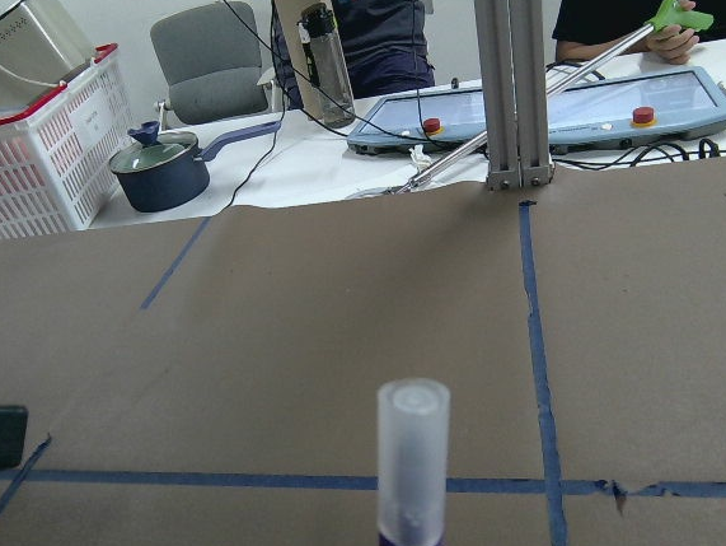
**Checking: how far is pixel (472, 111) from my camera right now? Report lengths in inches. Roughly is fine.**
About 41 in.

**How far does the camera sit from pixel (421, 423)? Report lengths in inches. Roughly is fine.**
I'd estimate 5 in.

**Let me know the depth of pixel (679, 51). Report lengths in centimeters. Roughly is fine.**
Pixel (679, 51) sits about 109 cm away.

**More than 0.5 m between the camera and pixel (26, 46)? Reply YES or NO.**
YES

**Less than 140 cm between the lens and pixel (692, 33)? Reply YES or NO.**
YES

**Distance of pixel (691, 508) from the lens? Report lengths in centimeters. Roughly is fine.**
33 cm from the camera.

